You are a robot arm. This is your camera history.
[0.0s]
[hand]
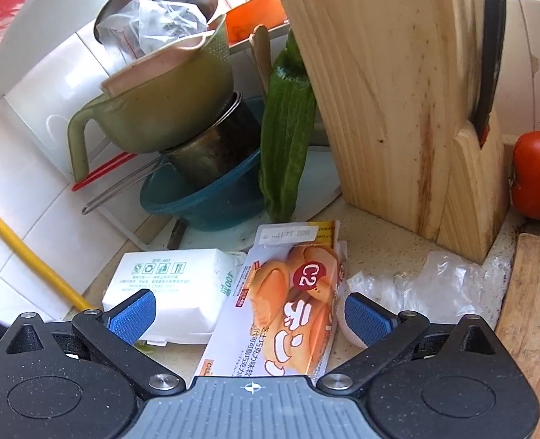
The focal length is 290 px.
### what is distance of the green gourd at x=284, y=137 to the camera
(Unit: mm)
243

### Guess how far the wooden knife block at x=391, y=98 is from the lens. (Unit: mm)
152

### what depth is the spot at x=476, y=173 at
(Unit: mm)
149

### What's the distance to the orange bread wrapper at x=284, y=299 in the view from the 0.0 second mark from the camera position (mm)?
224

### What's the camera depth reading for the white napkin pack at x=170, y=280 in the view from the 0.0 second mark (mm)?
267

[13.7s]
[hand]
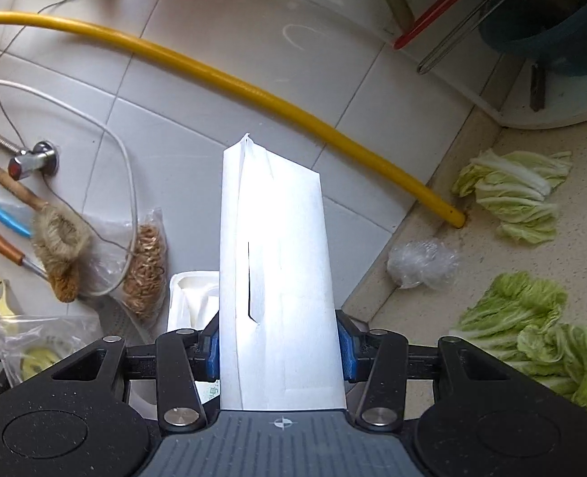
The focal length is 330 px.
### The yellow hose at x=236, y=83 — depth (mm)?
318

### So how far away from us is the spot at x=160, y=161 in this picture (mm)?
365

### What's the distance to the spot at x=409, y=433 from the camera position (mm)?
54

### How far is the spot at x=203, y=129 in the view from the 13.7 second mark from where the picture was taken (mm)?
352

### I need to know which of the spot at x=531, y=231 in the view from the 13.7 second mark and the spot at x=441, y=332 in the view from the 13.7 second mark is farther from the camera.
spot at x=441, y=332 in the view from the 13.7 second mark

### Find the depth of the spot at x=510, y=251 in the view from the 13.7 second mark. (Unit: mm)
250

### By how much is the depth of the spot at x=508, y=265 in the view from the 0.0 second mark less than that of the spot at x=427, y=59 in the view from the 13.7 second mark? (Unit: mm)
114

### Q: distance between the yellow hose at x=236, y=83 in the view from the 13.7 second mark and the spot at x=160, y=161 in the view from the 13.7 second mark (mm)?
127

